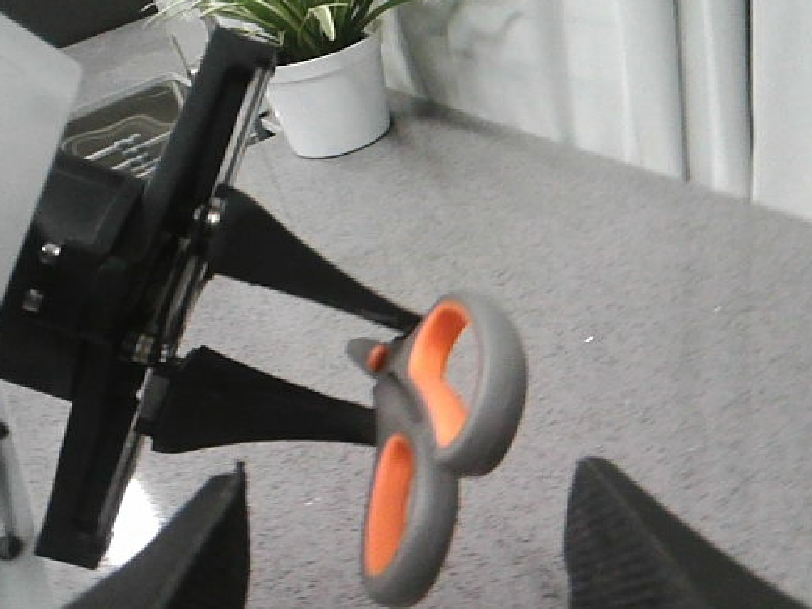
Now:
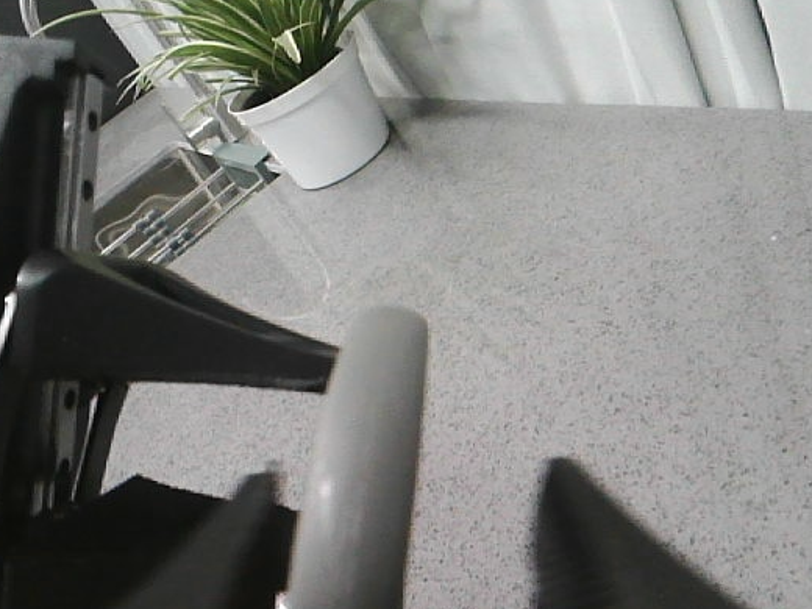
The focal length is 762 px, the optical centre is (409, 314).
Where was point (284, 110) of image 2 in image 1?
[299, 76]
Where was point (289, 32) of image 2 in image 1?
[327, 6]
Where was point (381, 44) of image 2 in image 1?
[404, 41]
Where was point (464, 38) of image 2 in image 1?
[483, 57]
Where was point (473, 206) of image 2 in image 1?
[457, 214]
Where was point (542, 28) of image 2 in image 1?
[558, 70]
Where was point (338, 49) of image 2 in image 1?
[363, 34]
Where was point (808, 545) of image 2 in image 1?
hidden
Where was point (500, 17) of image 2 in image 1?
[522, 48]
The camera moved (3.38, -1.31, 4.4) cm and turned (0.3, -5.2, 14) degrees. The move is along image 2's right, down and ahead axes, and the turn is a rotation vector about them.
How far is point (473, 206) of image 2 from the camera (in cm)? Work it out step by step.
In image 1: (457, 214)
Lens distortion: small
Without the rotation = (457, 214) rotated by (-0.3, 5.2, -14) degrees = (501, 200)
Parallax in x = 501 - 473 = 28 px
Pixels from centre = 501 - 409 = 92 px
Depth = (focal length * move right - pixels from centre * move ahead) / parallax = (762 * 3.38 - 92 * 4.4) / 28 = (2575.56 - 404.8) / 28 = 2170.76 / 28 = 77.5 cm
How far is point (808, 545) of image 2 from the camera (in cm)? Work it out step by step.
In image 1: hidden, so can't triangulate
Depth by eye ≈ 35.6 cm
